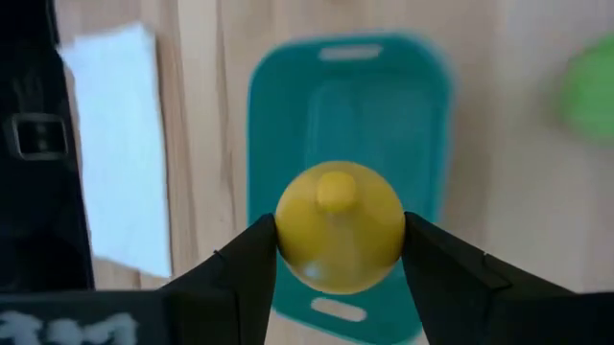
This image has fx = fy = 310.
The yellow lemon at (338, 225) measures 39 millimeters across.
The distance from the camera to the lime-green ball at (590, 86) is 127 millimeters.
